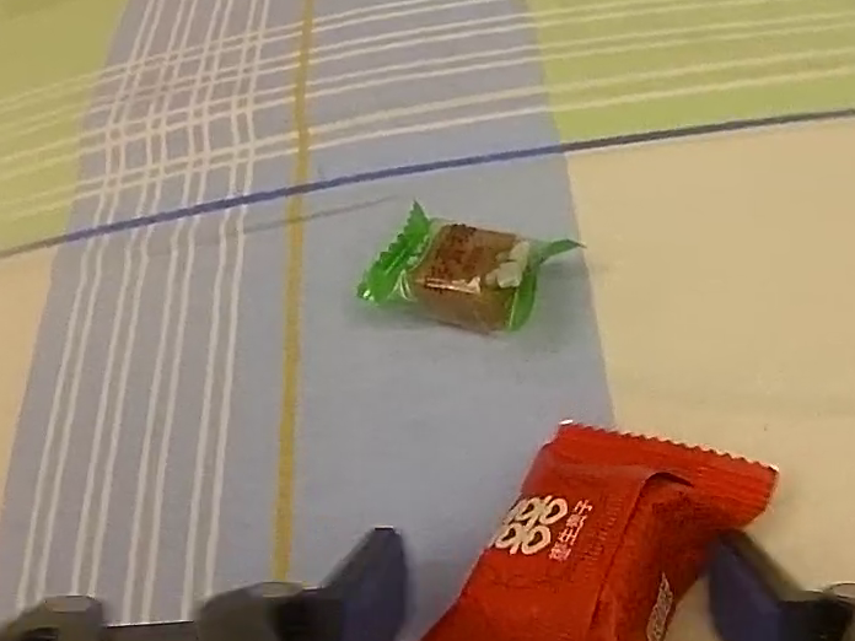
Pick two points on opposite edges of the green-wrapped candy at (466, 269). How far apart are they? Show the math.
True span ≈ 2.3 cm
Edge pixels: (453, 327), (476, 227)
Span in pixels = √((476 − 453)² + (327 − 227)²) = 103 px
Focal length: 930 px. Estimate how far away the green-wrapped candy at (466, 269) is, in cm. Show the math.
Distance from the camera = focal length × true span ÷ span in pixels = 930 × 2.3 ÷ 103 = 20.8 cm
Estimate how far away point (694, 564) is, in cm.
16.5
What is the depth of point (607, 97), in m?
0.250
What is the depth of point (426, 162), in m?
0.242
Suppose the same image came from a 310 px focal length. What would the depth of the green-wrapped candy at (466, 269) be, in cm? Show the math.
Distance from the camera = focal length × true span ÷ span in pixels = 310 × 2.3 ÷ 103 = 6.9 cm
